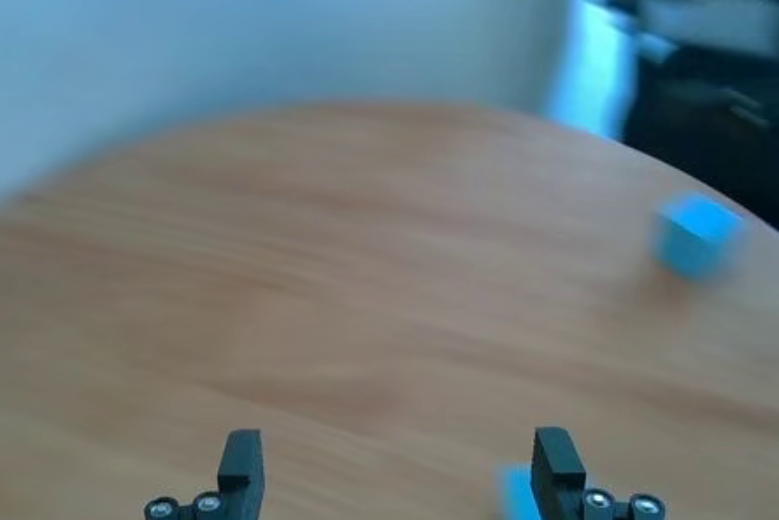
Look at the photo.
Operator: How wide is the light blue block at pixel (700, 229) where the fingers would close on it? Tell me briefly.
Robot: Looks like 1.5 in.
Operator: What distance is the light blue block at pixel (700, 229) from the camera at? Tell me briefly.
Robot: 14.3 in, roughly.
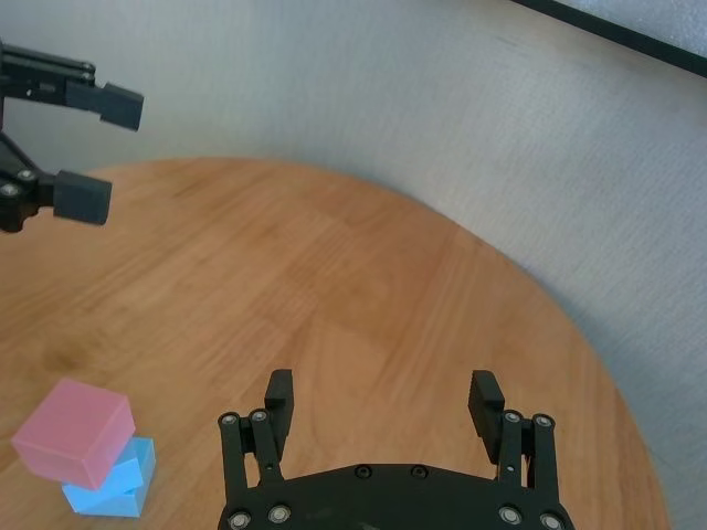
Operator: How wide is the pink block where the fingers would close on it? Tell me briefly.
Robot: Looks like 1.5 in.
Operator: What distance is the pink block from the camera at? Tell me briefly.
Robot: 7.0 in, roughly.
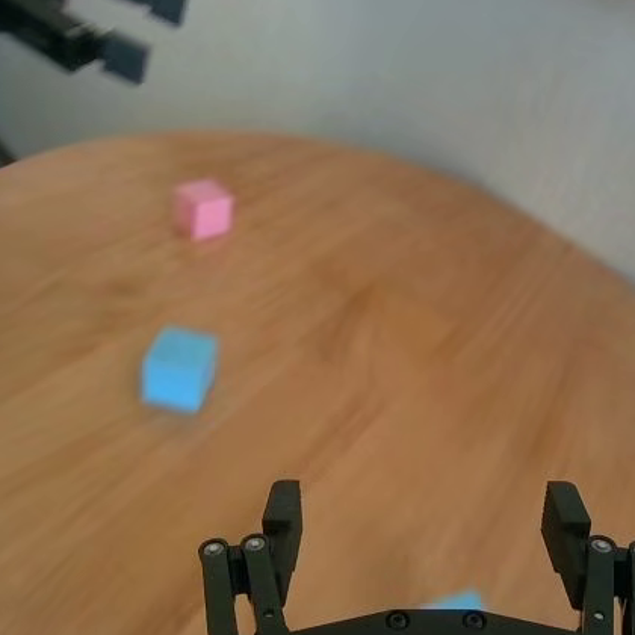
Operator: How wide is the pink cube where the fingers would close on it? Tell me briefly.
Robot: Looks like 1.6 in.
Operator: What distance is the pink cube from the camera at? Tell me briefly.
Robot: 17.2 in, roughly.
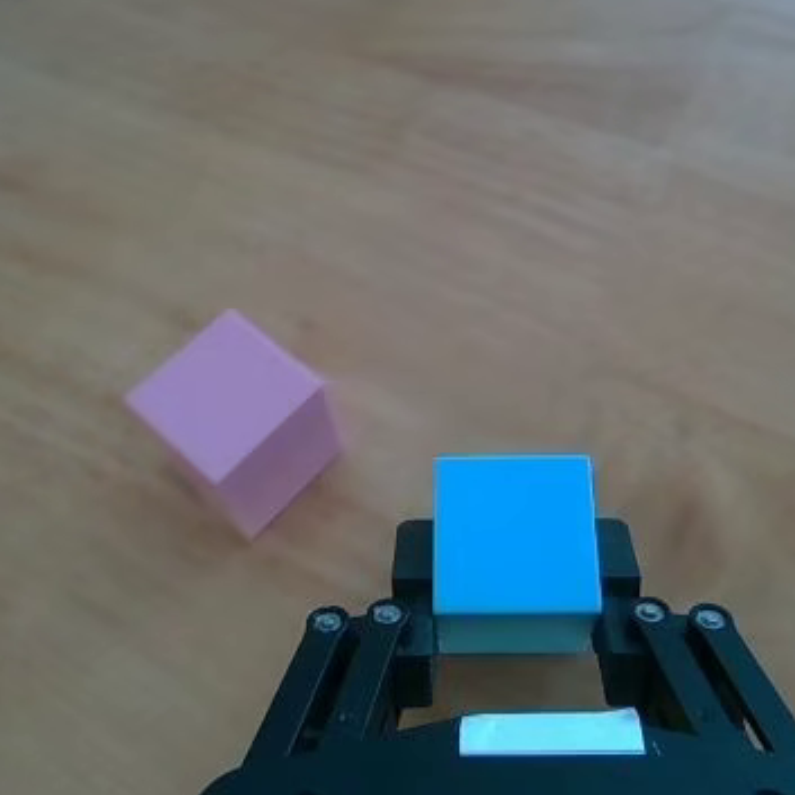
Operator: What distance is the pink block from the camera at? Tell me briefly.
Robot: 7.1 in, roughly.
